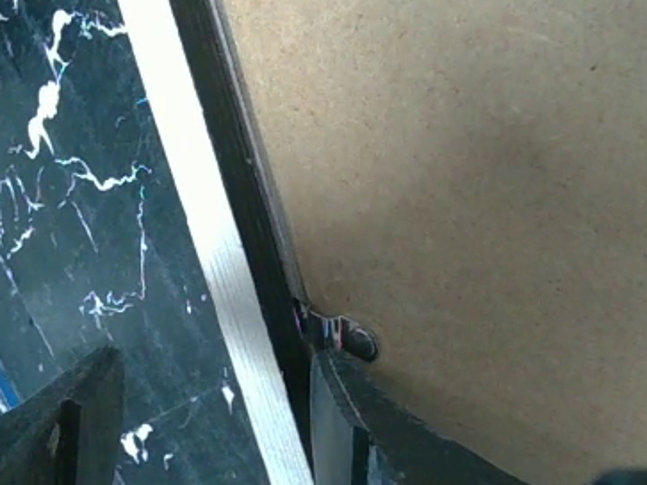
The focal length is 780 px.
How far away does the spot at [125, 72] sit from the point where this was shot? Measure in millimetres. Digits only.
185
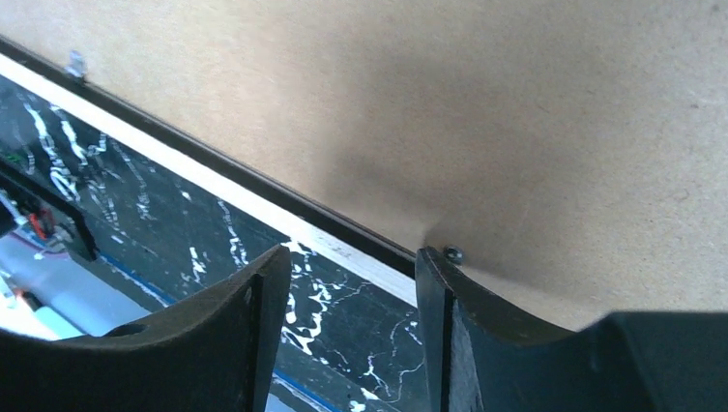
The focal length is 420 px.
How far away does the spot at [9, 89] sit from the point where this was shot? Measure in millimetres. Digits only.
272
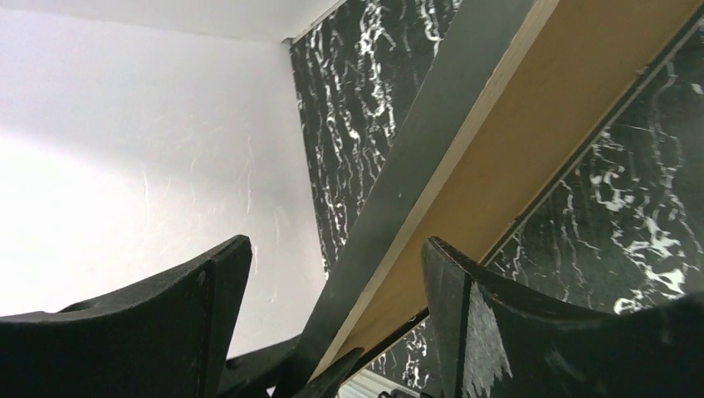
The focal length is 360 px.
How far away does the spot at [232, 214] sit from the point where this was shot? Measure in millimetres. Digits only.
731
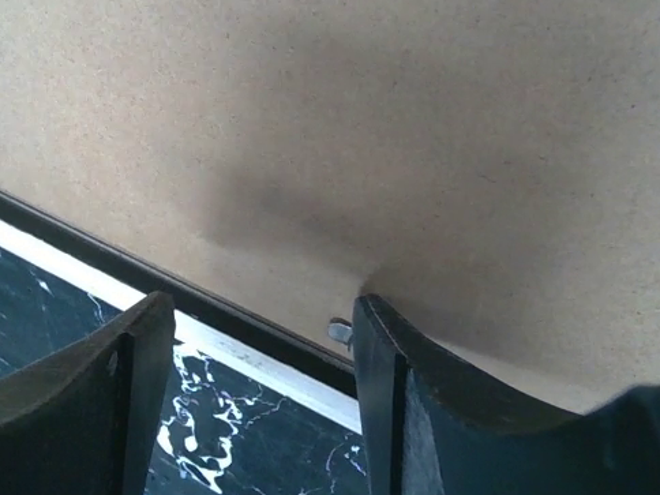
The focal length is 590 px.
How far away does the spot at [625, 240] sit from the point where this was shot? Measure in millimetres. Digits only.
114
